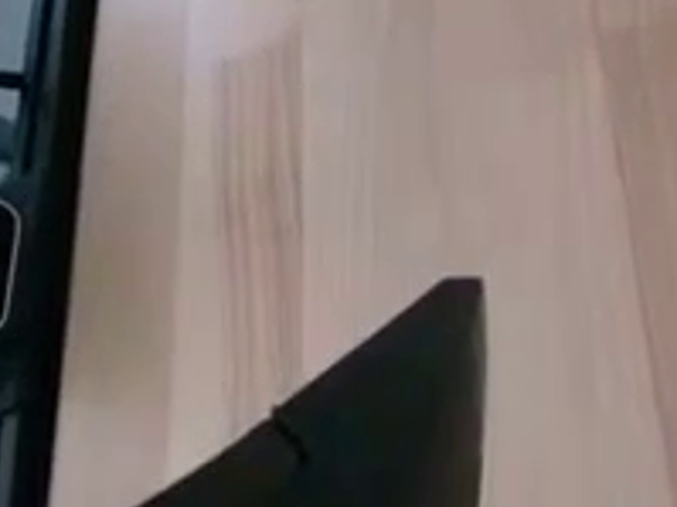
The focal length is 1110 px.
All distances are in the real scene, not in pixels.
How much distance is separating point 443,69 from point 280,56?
2.47 inches

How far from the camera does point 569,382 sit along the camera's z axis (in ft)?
0.806

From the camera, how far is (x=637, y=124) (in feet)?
0.833

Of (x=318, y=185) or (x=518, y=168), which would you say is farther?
(x=318, y=185)

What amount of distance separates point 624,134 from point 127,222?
0.168m

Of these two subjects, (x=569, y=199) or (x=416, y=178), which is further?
(x=416, y=178)

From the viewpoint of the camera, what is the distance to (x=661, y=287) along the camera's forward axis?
238mm

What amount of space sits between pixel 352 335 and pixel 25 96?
179 millimetres

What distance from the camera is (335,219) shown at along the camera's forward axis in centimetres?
30.6

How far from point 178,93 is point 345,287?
4.16 inches

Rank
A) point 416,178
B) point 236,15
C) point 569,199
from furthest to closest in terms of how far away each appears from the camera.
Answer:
point 236,15
point 416,178
point 569,199

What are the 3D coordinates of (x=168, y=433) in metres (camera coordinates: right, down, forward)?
(-0.044, 0.048, 0.319)

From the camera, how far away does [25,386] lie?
35.7 cm

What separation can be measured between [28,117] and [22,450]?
117 mm

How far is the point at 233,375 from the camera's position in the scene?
0.311 meters

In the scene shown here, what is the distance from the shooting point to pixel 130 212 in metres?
0.361

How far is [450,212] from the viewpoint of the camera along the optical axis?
281 millimetres

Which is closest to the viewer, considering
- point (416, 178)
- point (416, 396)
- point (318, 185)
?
point (416, 396)

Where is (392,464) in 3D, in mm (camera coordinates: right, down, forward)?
(4, 13, 69)

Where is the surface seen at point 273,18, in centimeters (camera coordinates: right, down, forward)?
(-1.9, -7.3, 34.7)

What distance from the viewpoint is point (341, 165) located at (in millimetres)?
310

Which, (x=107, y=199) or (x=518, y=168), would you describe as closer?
(x=518, y=168)

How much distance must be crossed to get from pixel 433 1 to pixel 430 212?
6.4cm
